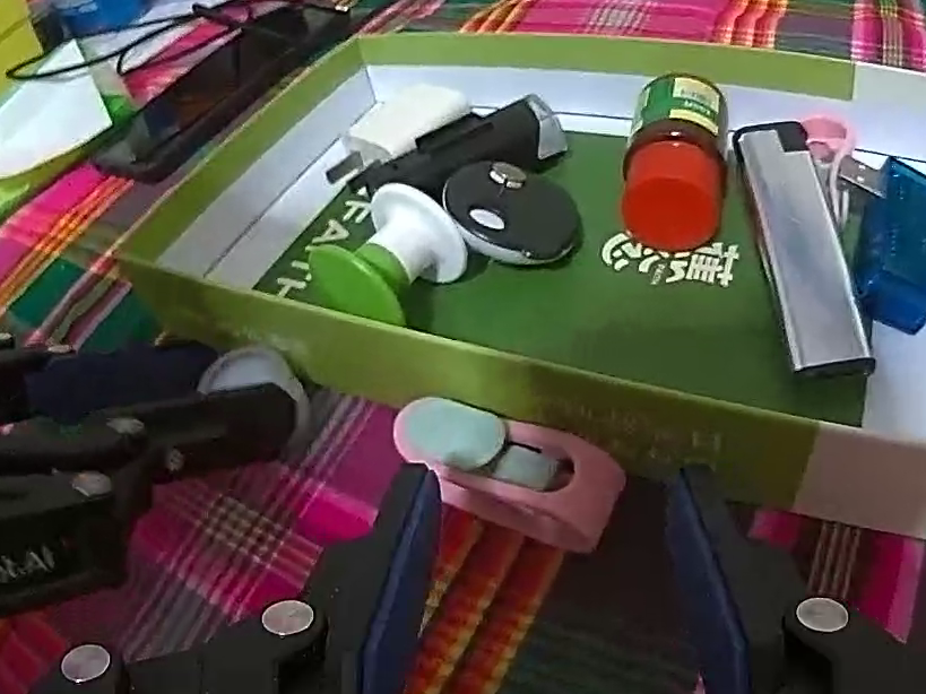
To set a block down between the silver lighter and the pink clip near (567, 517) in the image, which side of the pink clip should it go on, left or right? Right.
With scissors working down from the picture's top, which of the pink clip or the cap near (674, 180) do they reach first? The cap.
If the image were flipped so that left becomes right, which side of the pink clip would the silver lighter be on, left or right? Left.
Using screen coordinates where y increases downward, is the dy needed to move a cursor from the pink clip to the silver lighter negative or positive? Negative.
